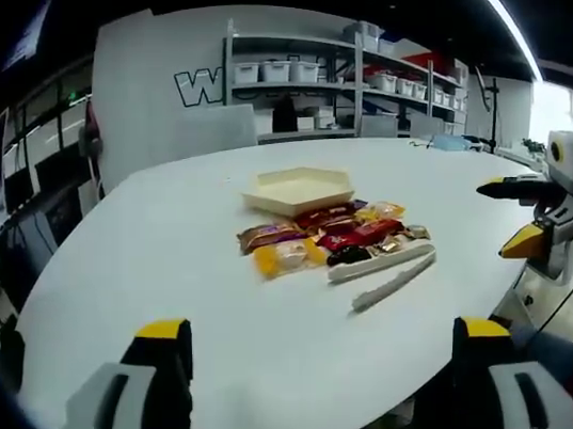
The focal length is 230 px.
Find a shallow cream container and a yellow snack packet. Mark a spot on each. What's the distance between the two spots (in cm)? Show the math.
Shallow cream container: pixel (299, 188), depth ≈ 46.8 cm
Yellow snack packet: pixel (286, 257), depth ≈ 24.2 cm
Offset across the image ≈ 11.1 cm
Depth offset = 46.8 - 24.2 = 22.6 cm
Total distance = √(offset across the image² + depth offset²) = √(11.1² + 22.6²) = 25.2 cm
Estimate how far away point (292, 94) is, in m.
2.540
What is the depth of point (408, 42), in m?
2.829
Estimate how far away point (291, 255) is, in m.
0.244
